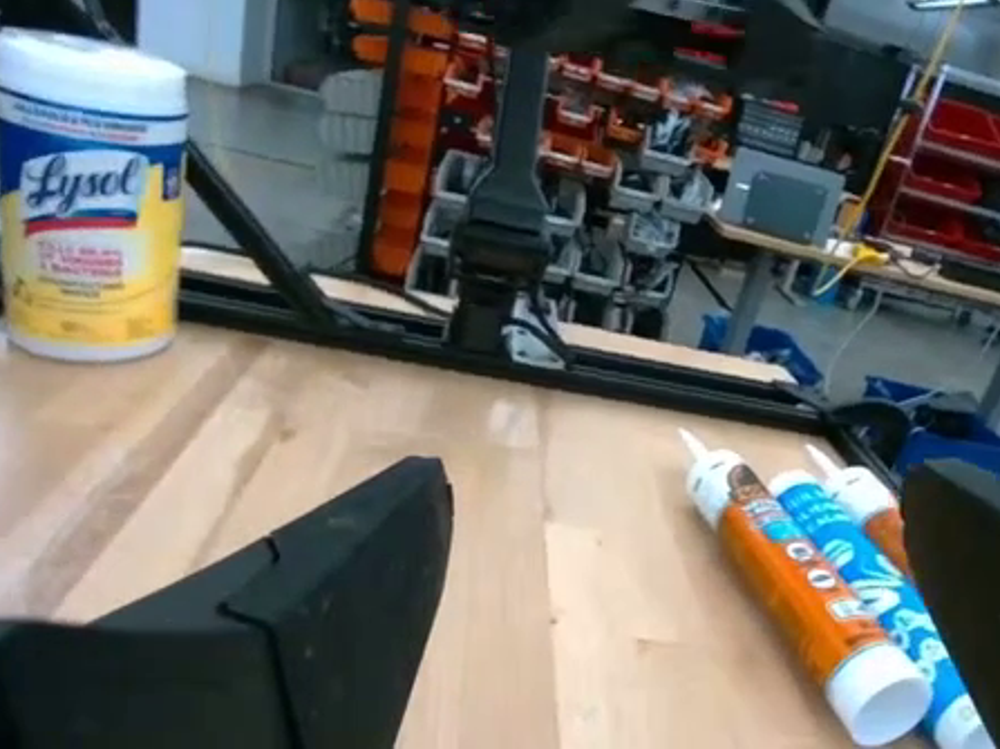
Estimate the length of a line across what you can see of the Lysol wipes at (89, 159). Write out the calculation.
Real size ≈ 21.6 cm
Edges: (89, 39), (89, 361)
Apparent size = 361 − 39 = 322 px
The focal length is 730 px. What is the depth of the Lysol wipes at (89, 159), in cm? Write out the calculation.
Distance = focal length × real size ÷ apparent size = 730 × 21.6 ÷ 322 = 49.0 cm
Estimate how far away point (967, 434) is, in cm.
273.7
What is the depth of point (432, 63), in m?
2.442
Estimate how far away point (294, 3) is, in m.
4.857
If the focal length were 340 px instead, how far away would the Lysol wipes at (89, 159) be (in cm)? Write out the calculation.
Distance = focal length × real size ÷ apparent size = 340 × 21.6 ÷ 322 = 22.8 cm
